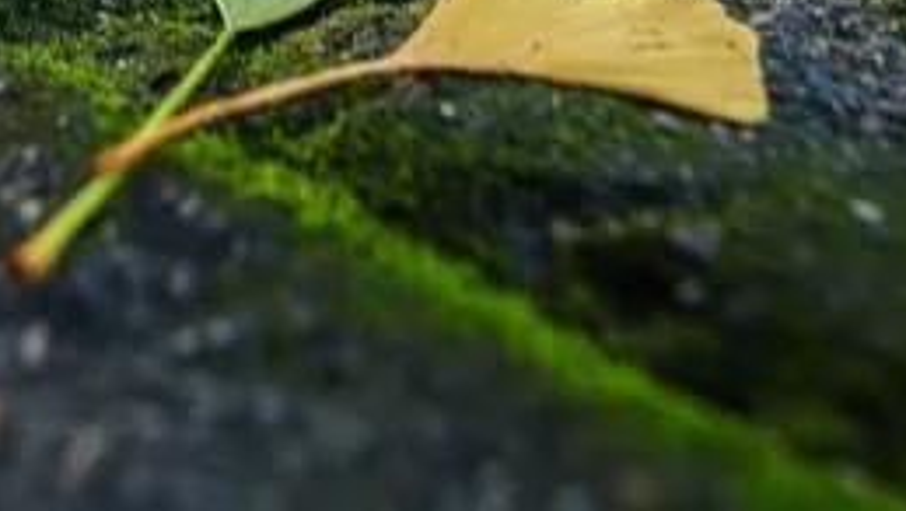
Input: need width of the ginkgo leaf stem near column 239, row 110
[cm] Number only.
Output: 0.2
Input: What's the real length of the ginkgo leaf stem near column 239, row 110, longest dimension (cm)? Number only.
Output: 3.3
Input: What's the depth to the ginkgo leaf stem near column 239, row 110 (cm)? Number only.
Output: 34.8
